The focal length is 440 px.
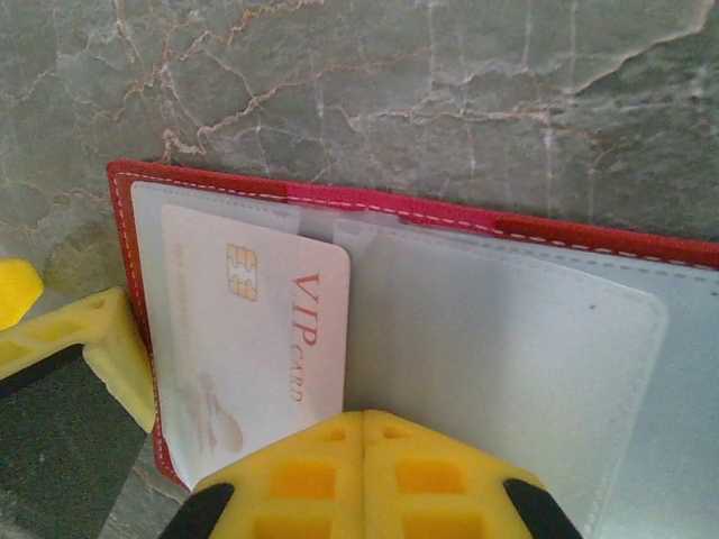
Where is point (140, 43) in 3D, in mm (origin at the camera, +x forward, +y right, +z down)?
(104, -53, -53)

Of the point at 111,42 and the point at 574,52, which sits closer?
the point at 574,52

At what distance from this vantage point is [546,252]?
0.234ft

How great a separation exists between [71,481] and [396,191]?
0.324 ft

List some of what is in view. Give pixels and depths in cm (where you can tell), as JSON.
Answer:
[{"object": "pale card", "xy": [253, 337], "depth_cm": 10.6}, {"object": "clear plastic pocket", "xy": [493, 337]}, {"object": "wallet", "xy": [336, 200], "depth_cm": 8.8}]

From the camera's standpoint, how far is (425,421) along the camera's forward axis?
0.302 ft

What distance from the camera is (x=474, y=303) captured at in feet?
0.260

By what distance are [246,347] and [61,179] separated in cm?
8.6

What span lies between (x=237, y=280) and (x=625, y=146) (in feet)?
0.268

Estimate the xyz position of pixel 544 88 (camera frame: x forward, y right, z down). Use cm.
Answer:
(6.6, 2.7, -2.7)

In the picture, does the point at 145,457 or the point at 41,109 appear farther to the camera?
the point at 145,457

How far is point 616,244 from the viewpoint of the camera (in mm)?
66

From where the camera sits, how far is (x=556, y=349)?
2.95 inches

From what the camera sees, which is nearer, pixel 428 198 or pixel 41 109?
pixel 428 198

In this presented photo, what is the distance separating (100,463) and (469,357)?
0.308 ft

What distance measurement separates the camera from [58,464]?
97 millimetres

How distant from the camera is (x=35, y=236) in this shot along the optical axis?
155 millimetres

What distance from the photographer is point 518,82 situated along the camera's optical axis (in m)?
0.067
